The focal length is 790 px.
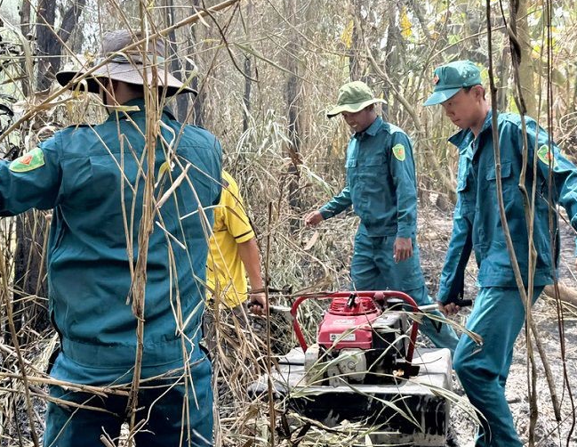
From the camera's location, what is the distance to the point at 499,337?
3.74 metres

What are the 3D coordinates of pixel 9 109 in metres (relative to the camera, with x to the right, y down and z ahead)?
(-1.11, -0.45, 3.06)

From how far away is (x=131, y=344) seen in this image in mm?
2448

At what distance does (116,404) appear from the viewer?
8.31ft

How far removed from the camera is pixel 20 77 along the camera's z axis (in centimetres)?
270

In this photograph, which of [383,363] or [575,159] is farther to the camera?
[575,159]

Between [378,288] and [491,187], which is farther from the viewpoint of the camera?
[378,288]

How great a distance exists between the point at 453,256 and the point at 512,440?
37.2 inches

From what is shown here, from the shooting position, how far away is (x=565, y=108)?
9.85 m

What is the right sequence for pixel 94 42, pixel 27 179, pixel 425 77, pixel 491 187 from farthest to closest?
pixel 425 77 > pixel 94 42 > pixel 491 187 > pixel 27 179

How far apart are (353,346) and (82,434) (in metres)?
1.57

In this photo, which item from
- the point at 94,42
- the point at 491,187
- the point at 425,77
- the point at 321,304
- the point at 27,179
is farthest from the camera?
the point at 425,77

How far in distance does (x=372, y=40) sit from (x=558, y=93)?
2.36 meters

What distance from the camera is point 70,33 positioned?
5.08m

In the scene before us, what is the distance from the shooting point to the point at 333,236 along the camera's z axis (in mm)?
7367

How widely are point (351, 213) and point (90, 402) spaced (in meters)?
5.50

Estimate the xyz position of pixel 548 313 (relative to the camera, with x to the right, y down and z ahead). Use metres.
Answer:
(2.39, 0.83, 7.42)

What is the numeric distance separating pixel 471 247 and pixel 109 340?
2.31 meters

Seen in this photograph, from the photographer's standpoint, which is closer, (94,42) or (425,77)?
(94,42)

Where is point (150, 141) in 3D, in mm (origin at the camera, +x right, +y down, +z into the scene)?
(-265, -158, 1498)

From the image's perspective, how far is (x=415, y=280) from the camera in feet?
18.4

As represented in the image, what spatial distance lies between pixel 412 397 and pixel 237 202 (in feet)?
4.36

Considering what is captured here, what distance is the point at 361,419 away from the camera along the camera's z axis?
3.74 meters
